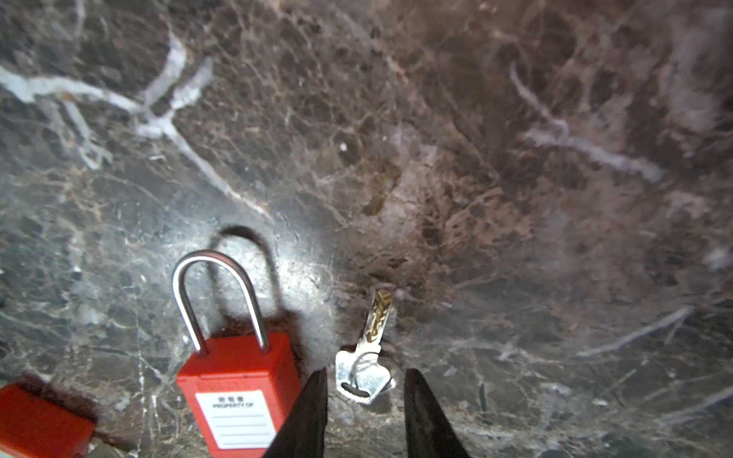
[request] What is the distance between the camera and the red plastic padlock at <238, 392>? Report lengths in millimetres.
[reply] Somewhere near 98 millimetres.
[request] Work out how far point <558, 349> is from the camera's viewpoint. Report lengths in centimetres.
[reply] About 10.8 centimetres.
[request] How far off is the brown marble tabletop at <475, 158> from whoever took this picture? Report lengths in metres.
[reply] It's about 0.085 metres away.
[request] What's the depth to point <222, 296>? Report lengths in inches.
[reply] It's roughly 4.2 inches from the lens.
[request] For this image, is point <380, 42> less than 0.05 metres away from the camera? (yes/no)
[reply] No.
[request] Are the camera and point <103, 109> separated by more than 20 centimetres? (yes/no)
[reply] No.
